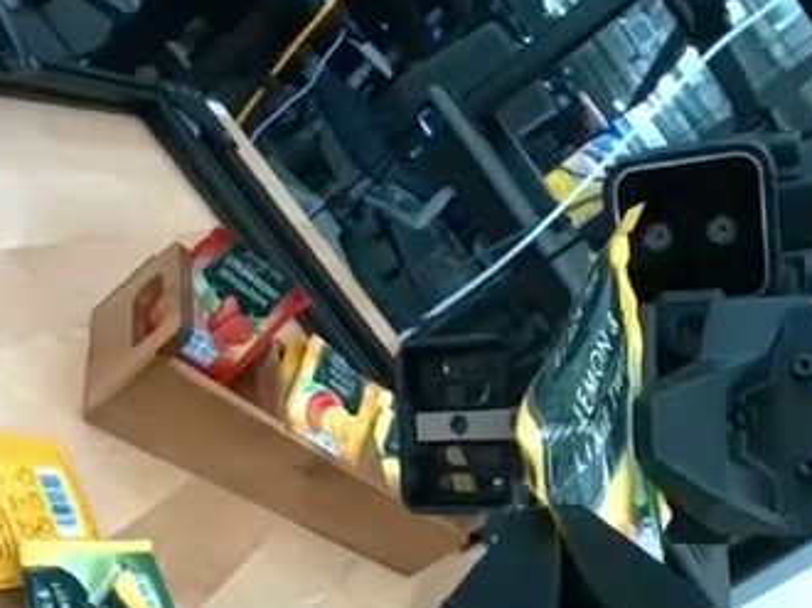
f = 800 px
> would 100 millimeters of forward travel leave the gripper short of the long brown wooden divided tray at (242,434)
Yes.
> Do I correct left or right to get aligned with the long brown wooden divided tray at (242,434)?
Going by the photo, left.
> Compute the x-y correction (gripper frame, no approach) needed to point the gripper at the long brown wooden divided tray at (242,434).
Shift 117 millimeters left and 91 millimeters down.
